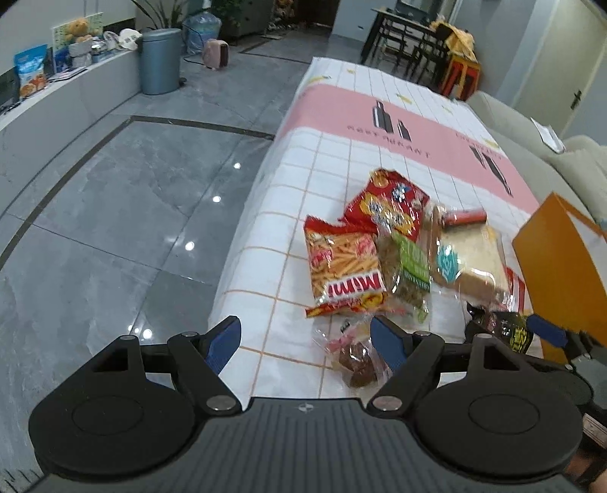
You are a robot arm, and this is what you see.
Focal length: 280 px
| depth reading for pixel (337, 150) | 40 cm |
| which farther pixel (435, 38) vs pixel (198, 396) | pixel (435, 38) |
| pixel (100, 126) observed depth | 101 cm |
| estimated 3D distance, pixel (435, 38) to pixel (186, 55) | 255 cm |
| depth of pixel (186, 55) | 184 cm |
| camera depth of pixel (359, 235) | 24 cm |
